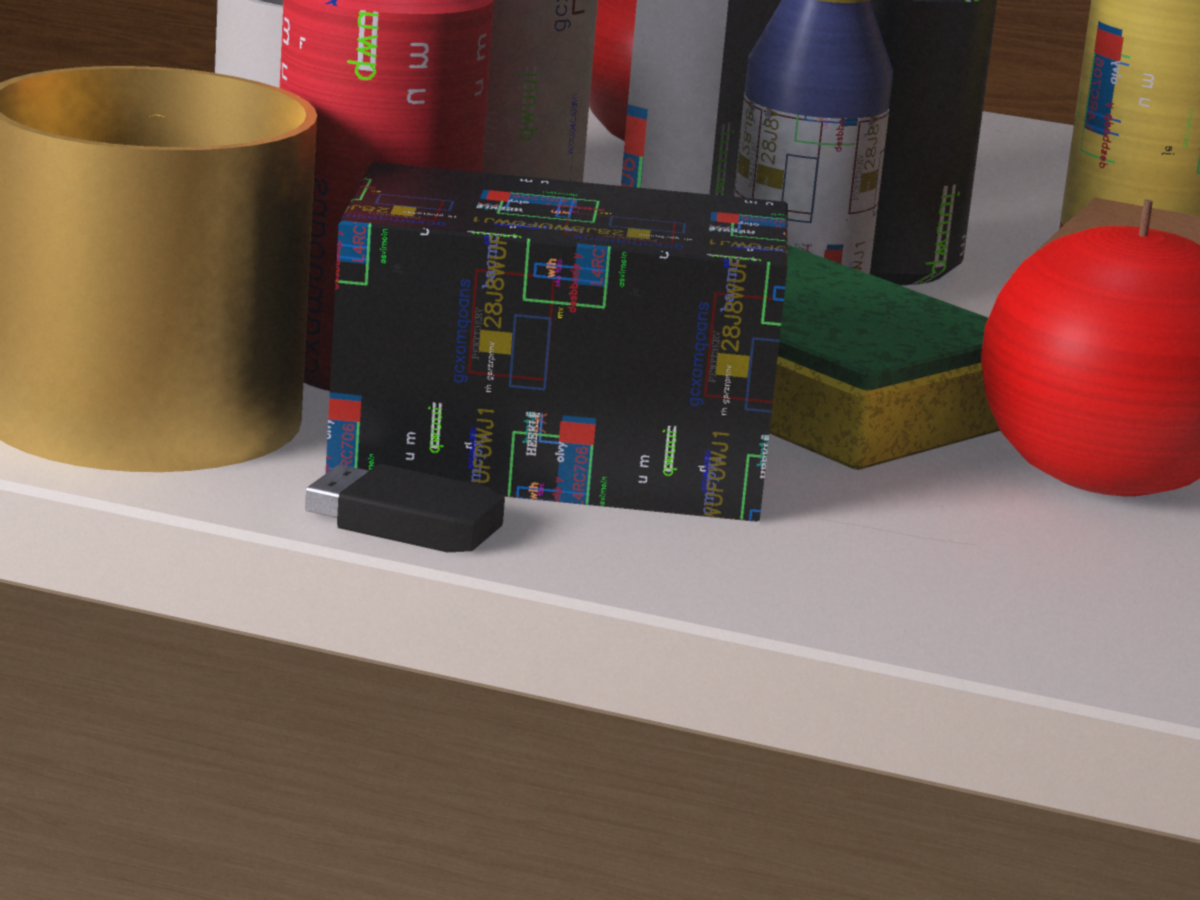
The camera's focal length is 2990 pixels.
Which is the more faraway one, the box at (559, 338) or the spot at (981, 164)?
Answer:
The spot at (981, 164).
depth from camera for the plug at (408, 506)
Use mm.
Answer:
782 millimetres.
Give me the depth of the spot at (279, 880). Use mm.
Answer:
2467 millimetres.
Depth reading at the mug at (153, 266) (mm)?
Answer:
798 millimetres.
The box at (559, 338) from the spot at (231, 68), distance (mm)?
Answer:
232 millimetres.
